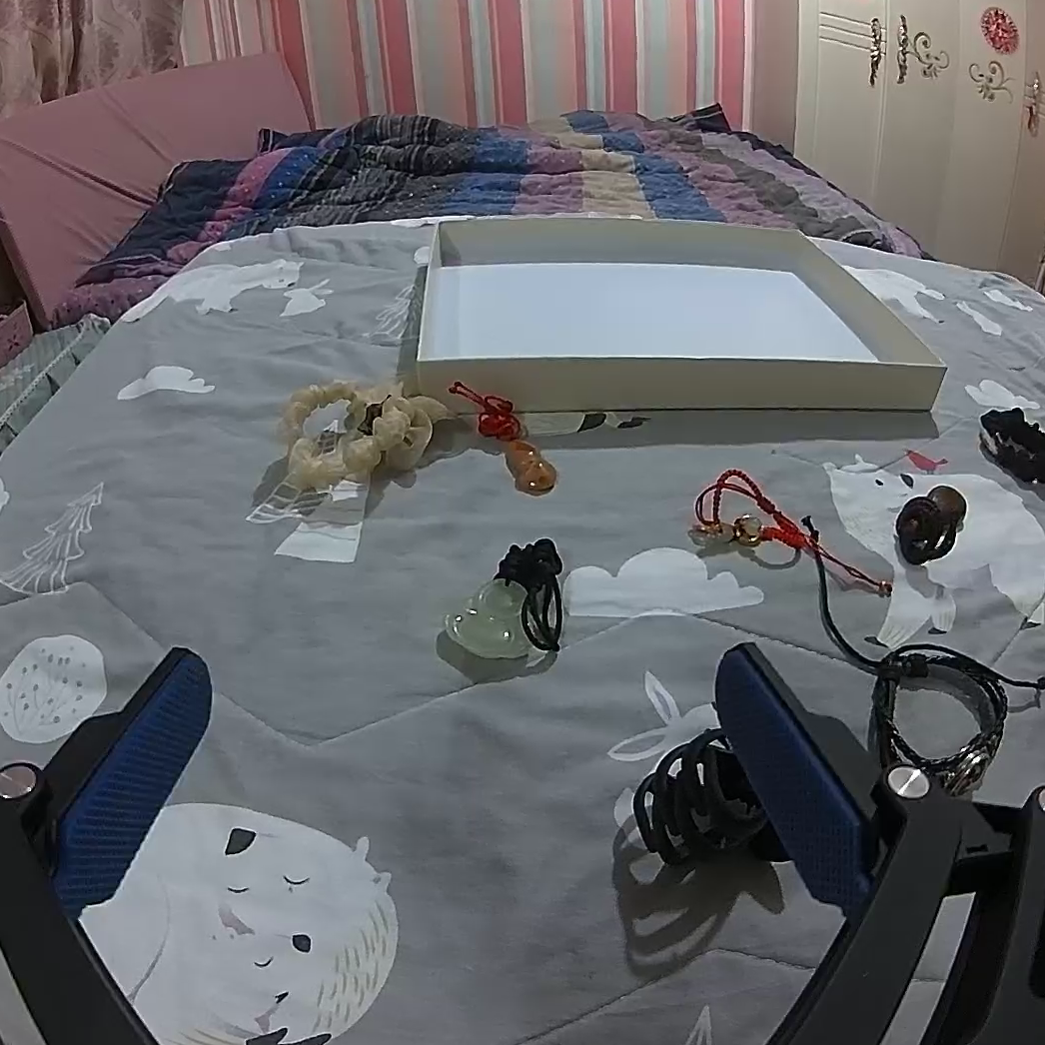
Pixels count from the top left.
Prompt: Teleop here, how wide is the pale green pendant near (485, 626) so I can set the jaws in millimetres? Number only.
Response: 28

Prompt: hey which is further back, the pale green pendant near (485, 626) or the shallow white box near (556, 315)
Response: shallow white box

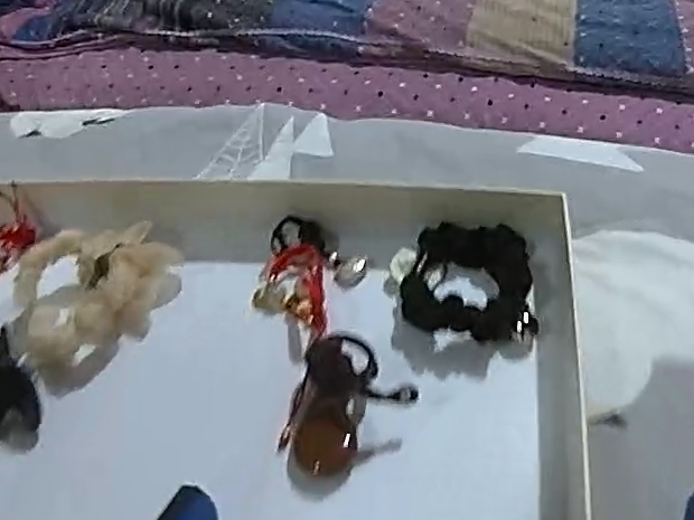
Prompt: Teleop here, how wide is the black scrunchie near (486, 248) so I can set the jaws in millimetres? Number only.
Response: 56

